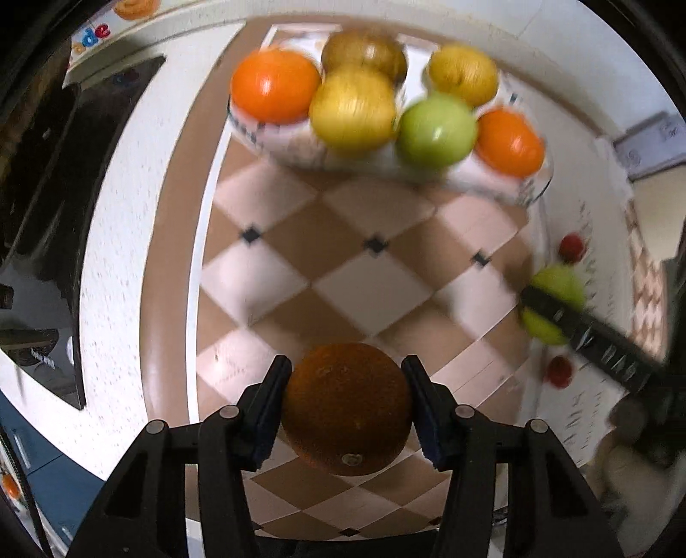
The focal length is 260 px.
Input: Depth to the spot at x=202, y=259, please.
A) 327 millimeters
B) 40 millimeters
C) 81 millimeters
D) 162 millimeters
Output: D
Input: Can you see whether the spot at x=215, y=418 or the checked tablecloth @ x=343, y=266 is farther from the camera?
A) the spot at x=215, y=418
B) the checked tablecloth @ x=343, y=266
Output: B
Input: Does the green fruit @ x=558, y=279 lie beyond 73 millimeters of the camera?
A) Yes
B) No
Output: A
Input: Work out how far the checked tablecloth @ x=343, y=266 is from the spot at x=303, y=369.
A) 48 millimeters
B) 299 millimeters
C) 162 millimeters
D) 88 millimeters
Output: D
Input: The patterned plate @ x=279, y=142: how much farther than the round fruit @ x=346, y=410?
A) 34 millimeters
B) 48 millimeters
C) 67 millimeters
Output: C
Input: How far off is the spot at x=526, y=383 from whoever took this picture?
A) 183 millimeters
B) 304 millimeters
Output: A
